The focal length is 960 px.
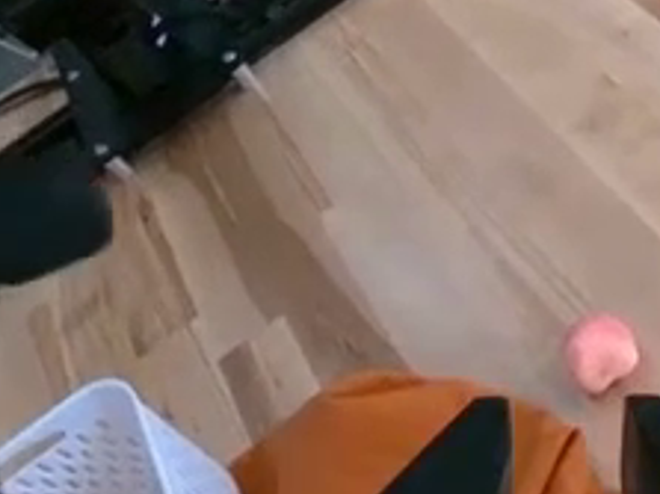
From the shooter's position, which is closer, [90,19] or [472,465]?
[472,465]

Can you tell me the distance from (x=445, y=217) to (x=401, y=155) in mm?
64

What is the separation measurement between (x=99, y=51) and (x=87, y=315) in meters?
0.183

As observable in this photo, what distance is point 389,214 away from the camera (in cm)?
54.7

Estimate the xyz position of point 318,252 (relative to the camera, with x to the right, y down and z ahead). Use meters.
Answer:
(-0.004, 0.004, 0.556)

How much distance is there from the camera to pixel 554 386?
42.6 cm

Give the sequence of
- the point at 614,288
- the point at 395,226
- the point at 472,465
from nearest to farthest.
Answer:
1. the point at 472,465
2. the point at 614,288
3. the point at 395,226

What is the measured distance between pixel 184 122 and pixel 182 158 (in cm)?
3.6

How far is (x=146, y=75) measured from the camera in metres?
0.689

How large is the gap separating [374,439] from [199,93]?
1.141ft

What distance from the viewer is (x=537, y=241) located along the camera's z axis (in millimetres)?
481

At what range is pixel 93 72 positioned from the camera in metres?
0.737

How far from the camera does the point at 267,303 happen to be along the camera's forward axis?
0.553 m

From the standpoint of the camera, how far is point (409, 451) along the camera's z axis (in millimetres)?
413

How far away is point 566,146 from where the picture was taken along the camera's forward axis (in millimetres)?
510

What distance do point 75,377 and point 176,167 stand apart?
0.525ft

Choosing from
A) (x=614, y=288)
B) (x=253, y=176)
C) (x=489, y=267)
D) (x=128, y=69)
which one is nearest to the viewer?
(x=614, y=288)

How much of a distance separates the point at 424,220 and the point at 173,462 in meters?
0.200

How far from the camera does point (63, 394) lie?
594 millimetres

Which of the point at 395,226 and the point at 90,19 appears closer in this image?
the point at 395,226

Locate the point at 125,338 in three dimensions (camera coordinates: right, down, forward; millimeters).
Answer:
(-118, 55, 595)

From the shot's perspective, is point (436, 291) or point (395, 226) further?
point (395, 226)

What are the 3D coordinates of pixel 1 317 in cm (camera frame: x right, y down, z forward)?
(-21.1, 4.7, 67.0)
